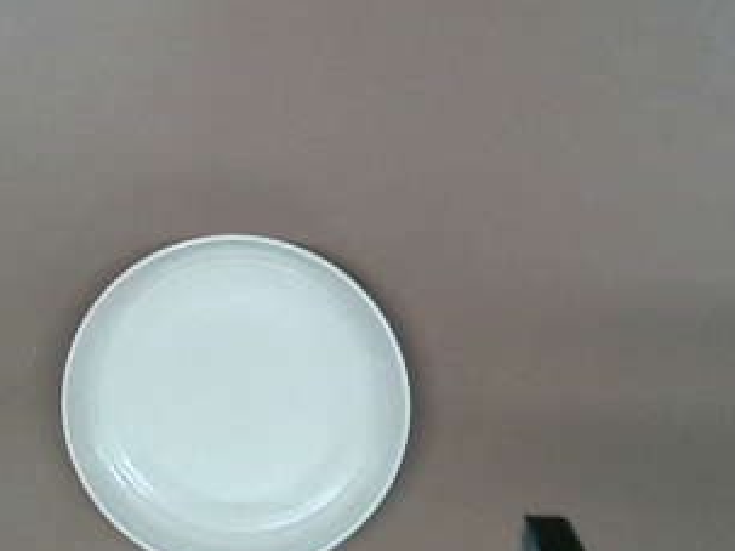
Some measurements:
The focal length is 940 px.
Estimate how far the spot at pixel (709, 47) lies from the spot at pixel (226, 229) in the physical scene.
0.293 m.
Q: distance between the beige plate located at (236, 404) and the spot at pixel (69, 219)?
0.146 m.
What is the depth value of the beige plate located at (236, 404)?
0.555 m.
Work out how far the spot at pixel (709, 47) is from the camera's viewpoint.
0.530 m.
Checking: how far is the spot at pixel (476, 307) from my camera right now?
0.553 m.
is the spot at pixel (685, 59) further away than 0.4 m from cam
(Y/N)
Y.
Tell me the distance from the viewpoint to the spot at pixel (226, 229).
0.543 m.
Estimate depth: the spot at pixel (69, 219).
0.540 m.
